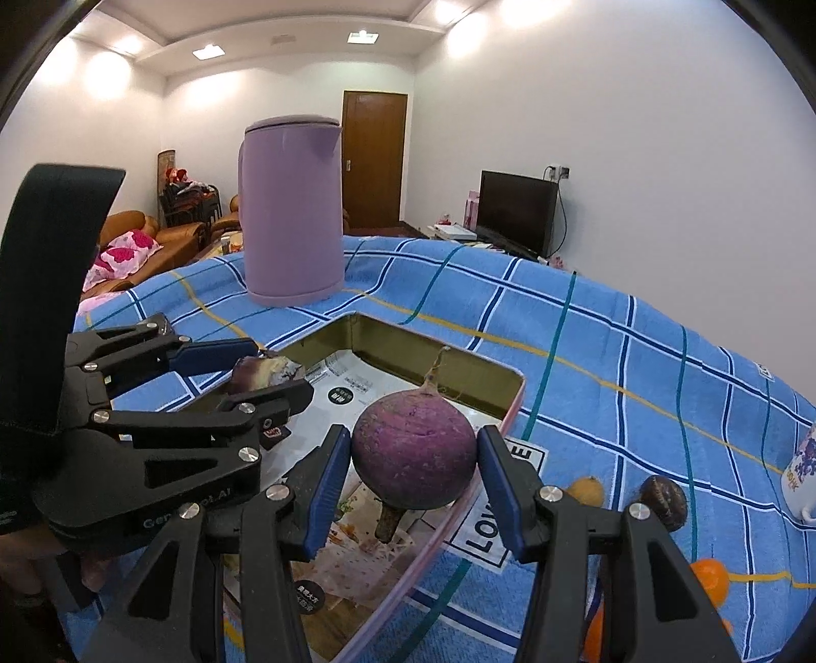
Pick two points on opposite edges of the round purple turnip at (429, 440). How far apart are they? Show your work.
Actual size ≈ 4.4 cm
Edges: (354, 462), (472, 428)
Apparent size = √((472 - 354)² + (462 - 428)²) = 123 px
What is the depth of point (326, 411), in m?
0.214
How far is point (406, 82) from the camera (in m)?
3.135
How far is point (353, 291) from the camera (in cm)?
39.2
